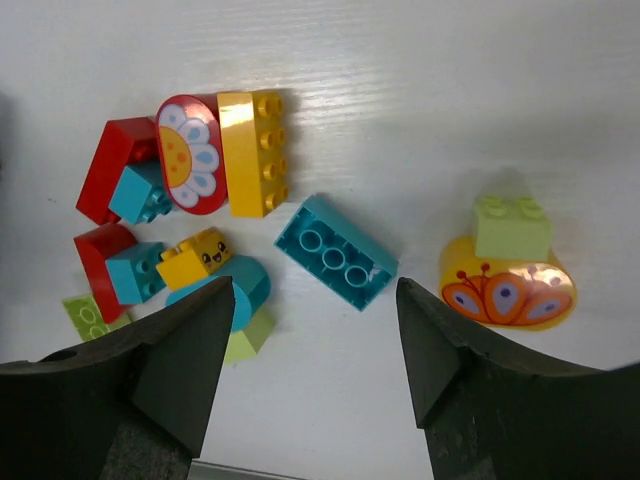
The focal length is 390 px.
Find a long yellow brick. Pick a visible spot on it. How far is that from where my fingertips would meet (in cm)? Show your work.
Where the fingertips would meet: pixel (313, 287), depth ≈ 14.9 cm
Long yellow brick: pixel (252, 152), depth ≈ 19.6 cm
Ahead = object depth − fingertip depth = 19.6 − 14.9 = 4.7 cm
Right of the fingertips ≈ -3.2 cm
Down from the fingertips ≈ -6.1 cm
Straight-line distance = √(ahead² + right² + down²) = √(4.7² + (-3.2)² + (-6.1)²) = 8.3 cm
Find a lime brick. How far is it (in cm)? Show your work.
Location: (510, 226)
Edge pixels: (475, 226), (551, 230)
Size in pixels = √((551 − 475)² + (230 − 226)²) = 76 px
Actual size ≈ 3.3 cm
Depth = focal length × actual size / size in pixels = 390 × 3.3 / 76 = 16.9 cm
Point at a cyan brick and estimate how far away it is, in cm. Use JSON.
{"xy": [334, 257], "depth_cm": 22.2}
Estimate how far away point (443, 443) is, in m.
0.09
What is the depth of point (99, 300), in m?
0.26
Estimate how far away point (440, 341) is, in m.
0.09
